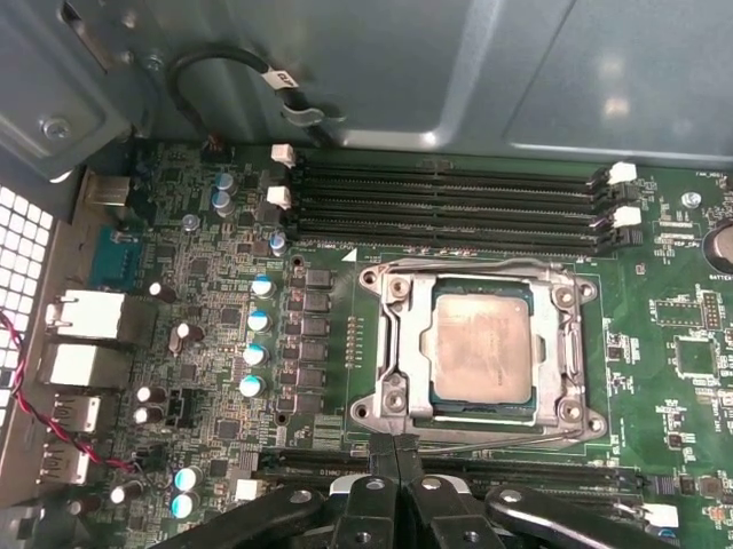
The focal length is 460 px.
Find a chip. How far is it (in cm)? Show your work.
Pixel: (481, 347)
Opposite edges: (477, 294), (477, 403)
Apparent span = 403 - 294 = 109 px
Physical span ≈ 4.3 cm
Distance from the camera = focal length × physical span / apparent span = 460 × 4.3 / 109 = 18.1 cm
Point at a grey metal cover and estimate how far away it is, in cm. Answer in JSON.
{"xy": [392, 344], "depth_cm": 18.6}
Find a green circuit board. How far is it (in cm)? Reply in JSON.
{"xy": [676, 379], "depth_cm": 18.7}
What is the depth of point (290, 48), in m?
0.16
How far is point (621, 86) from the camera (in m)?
0.17
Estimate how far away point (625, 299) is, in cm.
19.6
